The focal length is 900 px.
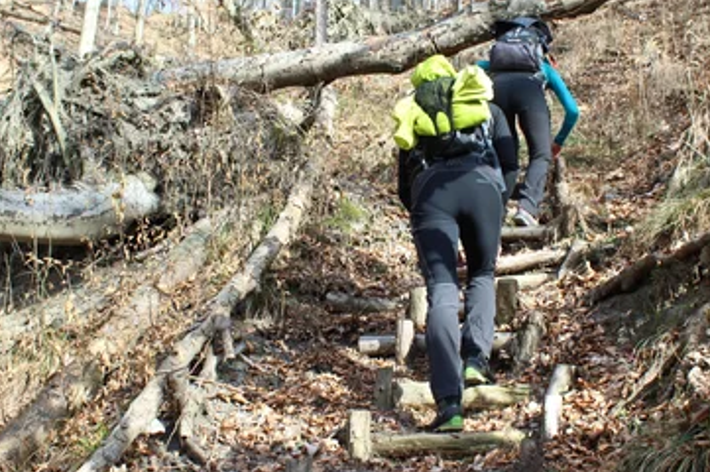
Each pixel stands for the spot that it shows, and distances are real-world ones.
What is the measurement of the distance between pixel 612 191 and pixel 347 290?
267cm

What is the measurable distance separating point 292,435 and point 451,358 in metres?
1.12

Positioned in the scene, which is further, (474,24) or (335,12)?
(335,12)

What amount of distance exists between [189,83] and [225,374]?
9.99 feet

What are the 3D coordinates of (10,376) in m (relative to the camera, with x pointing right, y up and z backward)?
(-2.02, -0.83, -5.44)

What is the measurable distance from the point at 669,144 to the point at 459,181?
3.91 metres

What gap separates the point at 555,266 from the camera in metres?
7.08

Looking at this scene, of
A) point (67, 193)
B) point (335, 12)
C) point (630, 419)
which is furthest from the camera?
point (335, 12)

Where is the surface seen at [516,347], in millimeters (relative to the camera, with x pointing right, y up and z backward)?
(1055, -725, -5861)

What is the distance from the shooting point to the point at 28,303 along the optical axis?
6.68 m

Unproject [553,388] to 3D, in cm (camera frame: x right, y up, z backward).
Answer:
(112, -85, -503)

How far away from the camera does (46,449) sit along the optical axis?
505 cm

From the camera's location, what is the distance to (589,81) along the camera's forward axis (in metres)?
11.3

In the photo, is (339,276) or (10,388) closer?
(10,388)

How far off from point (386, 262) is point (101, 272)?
2.41 m

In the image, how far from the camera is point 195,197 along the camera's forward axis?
752 centimetres

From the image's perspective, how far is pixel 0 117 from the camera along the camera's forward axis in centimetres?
726

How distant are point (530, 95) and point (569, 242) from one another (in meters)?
1.23

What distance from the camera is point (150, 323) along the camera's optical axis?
597 centimetres

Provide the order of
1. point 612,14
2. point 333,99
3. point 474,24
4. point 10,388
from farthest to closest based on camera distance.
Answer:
point 612,14, point 333,99, point 474,24, point 10,388

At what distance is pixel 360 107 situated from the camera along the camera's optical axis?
12.1m

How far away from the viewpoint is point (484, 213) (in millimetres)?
5307
